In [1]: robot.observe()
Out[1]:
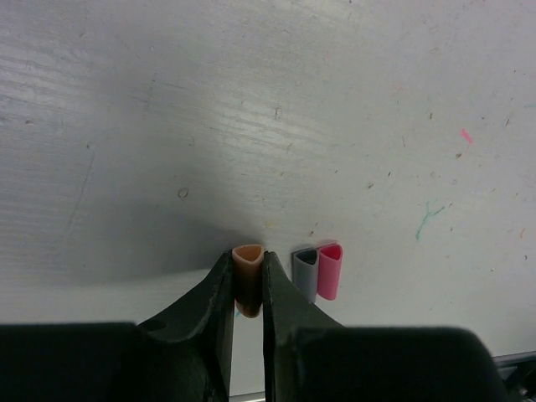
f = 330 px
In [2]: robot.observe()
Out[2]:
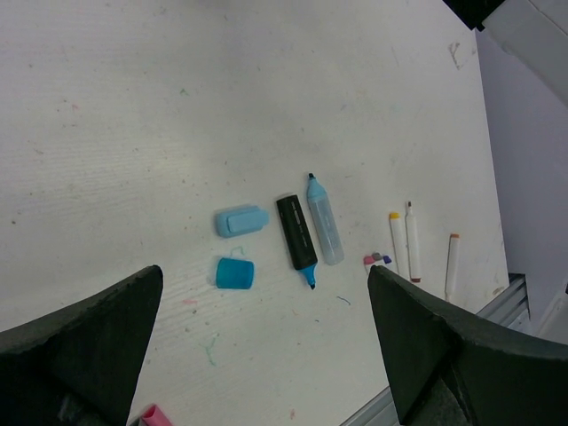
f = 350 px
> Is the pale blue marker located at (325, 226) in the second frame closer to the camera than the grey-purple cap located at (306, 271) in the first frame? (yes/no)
no
